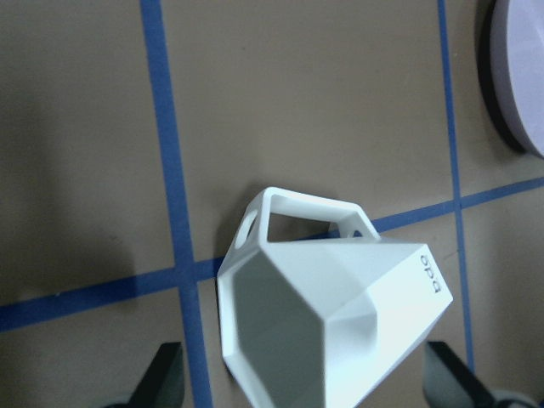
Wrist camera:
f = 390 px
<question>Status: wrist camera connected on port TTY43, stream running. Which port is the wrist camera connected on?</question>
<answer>Port TTY43.</answer>
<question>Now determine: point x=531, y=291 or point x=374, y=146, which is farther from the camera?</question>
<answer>point x=531, y=291</answer>
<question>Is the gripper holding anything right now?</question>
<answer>The gripper doesn't appear to be holding anything, and its dark fingers are apart at the bottom of the view.</answer>
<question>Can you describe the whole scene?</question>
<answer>A white, faceted object with an opening at one end sits on a tan surface marked with crossing blue lines. Part of a pale, rounded object shows at the upper right. Dark, blurry gripper fingers are visible at the bottom left and bottom right.</answer>
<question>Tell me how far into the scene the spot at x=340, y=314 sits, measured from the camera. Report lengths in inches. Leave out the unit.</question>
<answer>6.2</answer>
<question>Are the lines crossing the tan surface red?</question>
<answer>No, the lines on the surface are blue.</answer>
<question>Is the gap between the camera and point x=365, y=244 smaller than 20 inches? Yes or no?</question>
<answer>yes</answer>
